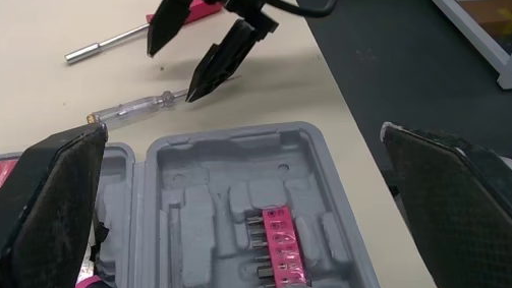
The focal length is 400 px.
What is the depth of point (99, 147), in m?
0.095
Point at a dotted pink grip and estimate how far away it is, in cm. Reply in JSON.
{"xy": [278, 222], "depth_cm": 22.7}
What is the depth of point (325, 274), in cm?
21.2
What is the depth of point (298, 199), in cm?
24.3
